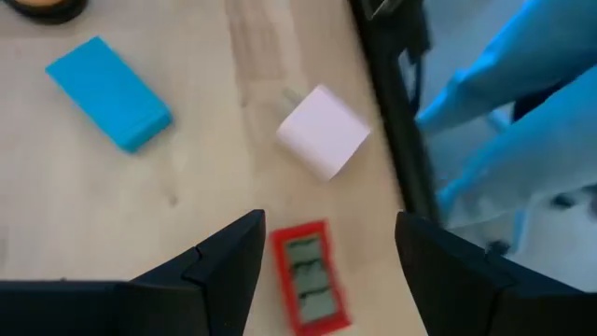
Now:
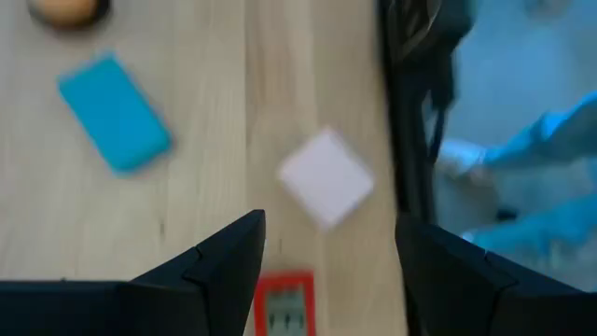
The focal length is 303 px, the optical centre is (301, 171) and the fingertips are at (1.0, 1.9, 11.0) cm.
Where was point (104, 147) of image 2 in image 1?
[108, 126]
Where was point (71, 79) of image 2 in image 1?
[62, 62]
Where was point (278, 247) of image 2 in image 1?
[288, 203]
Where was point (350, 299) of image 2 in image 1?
[362, 242]
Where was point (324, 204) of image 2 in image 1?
[325, 159]
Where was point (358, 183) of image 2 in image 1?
[355, 134]
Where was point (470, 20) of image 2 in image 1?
out of view
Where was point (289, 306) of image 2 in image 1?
[309, 252]
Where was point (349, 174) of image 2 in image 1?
[345, 127]
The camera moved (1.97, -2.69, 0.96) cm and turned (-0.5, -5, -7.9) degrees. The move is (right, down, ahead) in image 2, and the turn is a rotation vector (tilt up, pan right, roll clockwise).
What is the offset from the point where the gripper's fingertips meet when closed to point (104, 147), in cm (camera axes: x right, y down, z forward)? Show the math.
Same point in image 1: (108, 126)
Lens distortion: small
Corrected for the turn = (108, 126) rotated by (0.5, 5, 7.9) degrees = (151, 102)
Parallax in x = 151 - 104 = 47 px
Pixels from centre = 151 - 301 = -150 px
Depth = (focal length * move right - pixels from centre * move ahead) / parallax = (303 * 1.97 - (-150) * 0.96) / 47 = (596.91 - (-144)) / 47 = 740.91 / 47 = 15.8 cm
Right of the camera = (x - centre x) * depth / focal length = (104 - 301) * 15.8 / 303 = -10.3 cm
Down from the camera = (y - centre y) * depth / focal length = (147 - 171) * 15.8 / 303 = -1.3 cm
Offset = (right, down, depth) - fingertips = (-10.3, -1.3, 15.8) - (1.0, 1.9, 11.0) = (-11.3, -3.2, 4.8) cm
Between the fingers? no
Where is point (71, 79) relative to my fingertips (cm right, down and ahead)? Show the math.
Same point in image 1: (62, 62)
Lens distortion: small
Corrected for the turn = (62, 62) rotated by (0.5, 5, 7.9) degrees = (117, 37)
Parallax in x = 117 - 71 = 46 px
Pixels from centre = 117 - 301 = -184 px
Depth = (focal length * move right - pixels from centre * move ahead) / parallax = (303 * 1.97 - (-184) * 0.96) / 46 = (596.91 - (-176.64)) / 46 = 773.55 / 46 = 16.8 cm
Right of the camera = (x - centre x) * depth / focal length = (71 - 301) * 16.8 / 303 = -12.8 cm
Down from the camera = (y - centre y) * depth / focal length = (79 - 171) * 16.8 / 303 = -5.1 cm
Offset = (right, down, depth) - fingertips = (-12.8, -5.1, 16.8) - (1.0, 1.9, 11.0) = (-13.8, -7.0, 5.8) cm
Between the fingers? no
